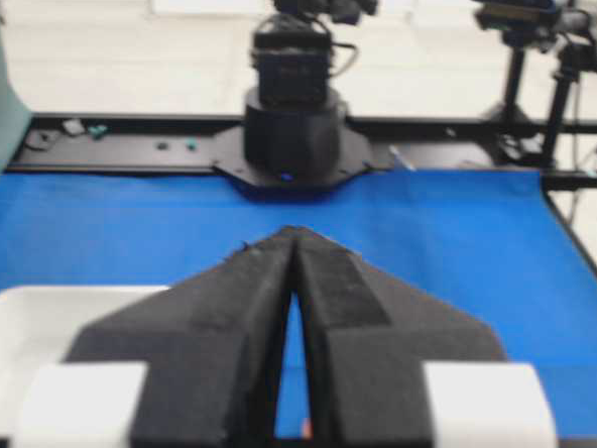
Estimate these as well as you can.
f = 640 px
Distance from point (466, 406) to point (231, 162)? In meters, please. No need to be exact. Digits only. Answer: 0.74
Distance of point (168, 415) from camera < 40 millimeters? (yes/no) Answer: no
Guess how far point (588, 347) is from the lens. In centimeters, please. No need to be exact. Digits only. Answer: 57
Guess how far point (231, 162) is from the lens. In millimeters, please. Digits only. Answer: 805
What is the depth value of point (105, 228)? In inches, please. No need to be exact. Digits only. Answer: 28
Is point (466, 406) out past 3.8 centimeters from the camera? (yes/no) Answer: yes
